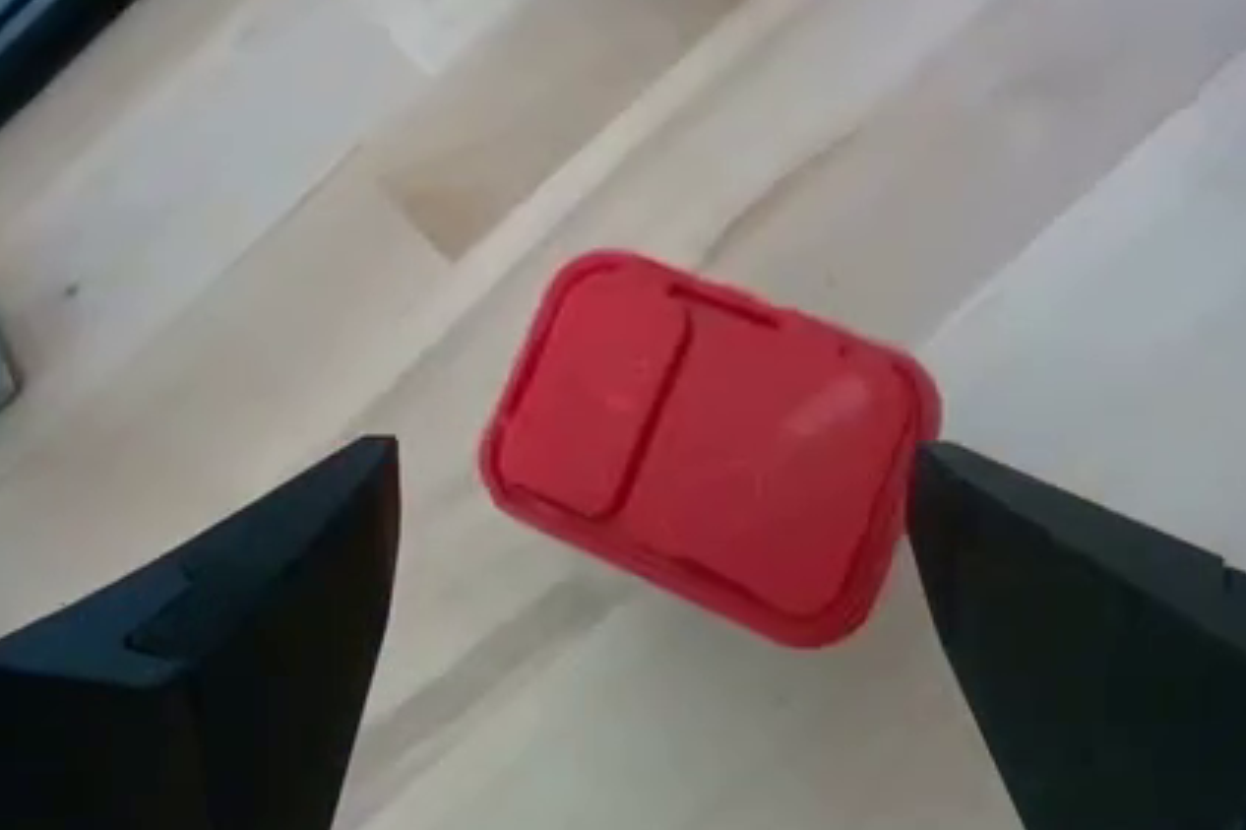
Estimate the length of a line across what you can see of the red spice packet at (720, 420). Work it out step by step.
Real size ≈ 4.7 cm
Edge pixels: (653, 582), (770, 302)
Size in pixels = sqrt((770 - 653)^2 + (582 - 302)^2) = 303 px
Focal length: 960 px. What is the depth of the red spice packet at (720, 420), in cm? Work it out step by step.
Depth = focal length * real size / size in pixels = 960 * 4.7 / 303 = 14.9 cm
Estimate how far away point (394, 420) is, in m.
0.251
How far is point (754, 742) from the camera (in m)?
0.213
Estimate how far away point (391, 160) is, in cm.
26.8
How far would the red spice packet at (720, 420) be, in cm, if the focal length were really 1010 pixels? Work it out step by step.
Depth = focal length * real size / size in pixels = 1010 * 4.7 / 303 = 15.7 cm
